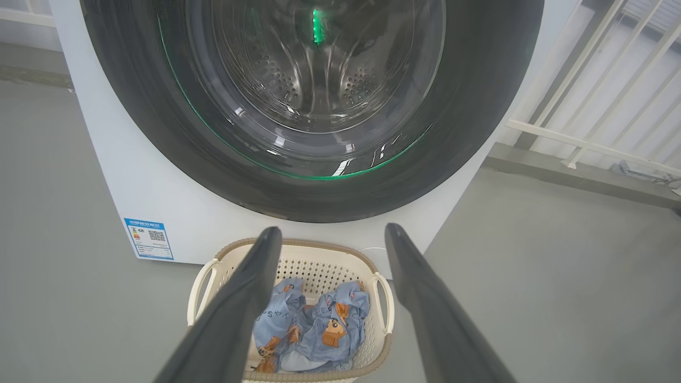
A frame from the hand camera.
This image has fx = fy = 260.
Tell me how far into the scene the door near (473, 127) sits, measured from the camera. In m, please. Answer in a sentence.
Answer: The camera sees the door near (473, 127) at a depth of 0.340 m.
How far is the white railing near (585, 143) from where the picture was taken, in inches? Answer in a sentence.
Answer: The camera sees the white railing near (585, 143) at a depth of 49.7 in.
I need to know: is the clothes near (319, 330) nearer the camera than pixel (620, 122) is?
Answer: Yes.
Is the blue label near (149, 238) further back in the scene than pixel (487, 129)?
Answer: Yes.
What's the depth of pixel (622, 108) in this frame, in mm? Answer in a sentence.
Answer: Pixel (622, 108) appears at a camera distance of 1163 mm.
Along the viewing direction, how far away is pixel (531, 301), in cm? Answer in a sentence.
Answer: Pixel (531, 301) appears at a camera distance of 66.8 cm.
